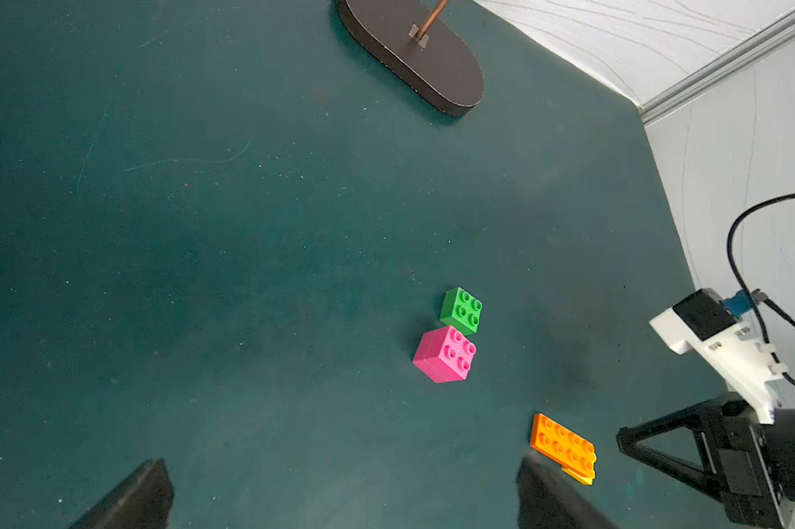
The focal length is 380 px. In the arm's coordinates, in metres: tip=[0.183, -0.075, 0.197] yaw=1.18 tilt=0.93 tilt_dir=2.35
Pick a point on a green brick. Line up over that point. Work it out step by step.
Green brick: at (460, 314)
Going straight down, the gripper lands at: (216, 448)
Offset right in the picture ≈ 0.203 m
Offset up in the picture ≈ 0.102 m
Picture right, in the arm's axes = (cos(yaw), sin(yaw)) = (cos(1.18), sin(1.18)) = (0.381, 0.925)
Picture up, in the arm's axes = (-sin(yaw), cos(yaw)) = (-0.925, 0.381)
Move = offset right * picture right + offset up * picture up = 0.203 * (0.381, 0.925) + 0.102 * (-0.925, 0.381) = (-0.017, 0.227) m
New position = tip + move = (0.183, -0.075) + (-0.017, 0.227) = (0.166, 0.152) m
Distance to move = sqrt((-0.017)^2 + 0.227^2) = 0.228 m
Lined up to begin with (within 0.02 m)? 0.228 >= 0.02, so no
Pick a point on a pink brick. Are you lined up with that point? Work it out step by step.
Pink brick: at (445, 350)
Going straight down, the gripper lands at: (216, 448)
Offset right in the picture ≈ 0.168 m
Offset up in the picture ≈ 0.066 m
Picture right, in the arm's axes = (cos(yaw), sin(yaw)) = (cos(1.18), sin(1.18)) = (0.381, 0.925)
Picture up, in the arm's axes = (-sin(yaw), cos(yaw)) = (-0.925, 0.381)
Move = offset right * picture right + offset up * picture up = 0.168 * (0.381, 0.925) + 0.066 * (-0.925, 0.381) = (0.003, 0.181) m
New position = tip + move = (0.183, -0.075) + (0.003, 0.181) = (0.186, 0.106) m
Distance to move = sqrt(0.003^2 + 0.181^2) = 0.181 m
Lined up (within 0.02 m)? 0.181 >= 0.02, so no
